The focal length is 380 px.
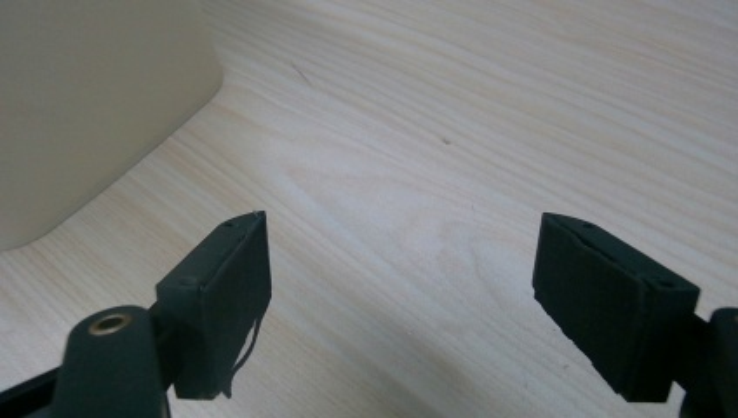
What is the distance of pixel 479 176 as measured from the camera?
174 millimetres

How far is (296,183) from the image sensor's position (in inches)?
6.79

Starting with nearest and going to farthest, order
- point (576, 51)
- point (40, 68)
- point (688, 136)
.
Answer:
point (40, 68) < point (688, 136) < point (576, 51)

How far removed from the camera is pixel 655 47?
222mm

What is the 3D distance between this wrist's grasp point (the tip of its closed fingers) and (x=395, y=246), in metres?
0.04

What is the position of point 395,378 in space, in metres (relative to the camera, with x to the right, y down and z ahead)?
(0.010, 0.059, 0.130)

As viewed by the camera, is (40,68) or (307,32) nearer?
(40,68)

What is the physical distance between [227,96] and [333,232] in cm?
10.2

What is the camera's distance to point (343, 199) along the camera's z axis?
16.8cm

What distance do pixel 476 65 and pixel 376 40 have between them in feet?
0.20

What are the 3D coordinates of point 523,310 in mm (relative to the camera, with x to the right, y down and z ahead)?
(58, 39, 142)

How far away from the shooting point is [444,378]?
13.0 cm

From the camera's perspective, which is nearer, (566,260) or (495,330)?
(566,260)

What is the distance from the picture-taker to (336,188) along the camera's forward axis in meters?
0.17

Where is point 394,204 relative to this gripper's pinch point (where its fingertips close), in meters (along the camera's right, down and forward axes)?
(0.003, -0.008, 0.054)

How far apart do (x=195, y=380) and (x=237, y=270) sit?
21 millimetres

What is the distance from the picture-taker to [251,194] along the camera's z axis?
170 millimetres

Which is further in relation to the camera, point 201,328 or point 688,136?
point 688,136

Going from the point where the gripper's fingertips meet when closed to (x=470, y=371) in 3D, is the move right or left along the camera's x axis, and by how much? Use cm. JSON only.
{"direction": "right", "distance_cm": 2.7}

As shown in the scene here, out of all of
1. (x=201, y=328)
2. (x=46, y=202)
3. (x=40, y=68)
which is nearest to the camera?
(x=201, y=328)

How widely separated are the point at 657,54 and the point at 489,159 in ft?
0.44

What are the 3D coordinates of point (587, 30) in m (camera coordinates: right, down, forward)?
(0.135, -0.109, 0.231)

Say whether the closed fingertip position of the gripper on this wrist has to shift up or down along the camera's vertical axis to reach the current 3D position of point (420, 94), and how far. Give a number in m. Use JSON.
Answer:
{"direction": "up", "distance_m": 0.067}

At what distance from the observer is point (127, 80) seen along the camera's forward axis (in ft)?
0.52

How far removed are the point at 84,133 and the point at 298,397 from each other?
0.13 meters

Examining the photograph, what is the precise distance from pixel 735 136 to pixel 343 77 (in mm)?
200

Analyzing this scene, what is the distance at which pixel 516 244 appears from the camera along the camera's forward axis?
156mm
